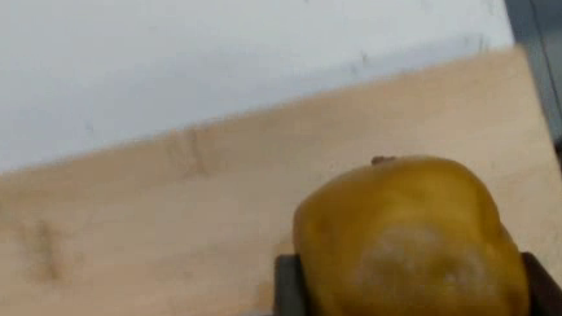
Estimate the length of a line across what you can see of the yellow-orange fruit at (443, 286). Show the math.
Physical size ~ 4.5 cm
Edges: (310, 296), (527, 281)
Size in the image = sqrt((527 - 310)**2 + (296 - 281)**2) = 218 px
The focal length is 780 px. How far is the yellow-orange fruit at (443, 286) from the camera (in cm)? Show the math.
Depth = focal length * physical size / size in the image = 780 * 4.5 / 218 = 16.1 cm
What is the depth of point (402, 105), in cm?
29.0
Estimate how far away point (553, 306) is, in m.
0.156
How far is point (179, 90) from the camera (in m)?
0.319
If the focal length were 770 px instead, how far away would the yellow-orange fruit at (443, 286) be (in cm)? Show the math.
Depth = focal length * physical size / size in the image = 770 * 4.5 / 218 = 15.9 cm
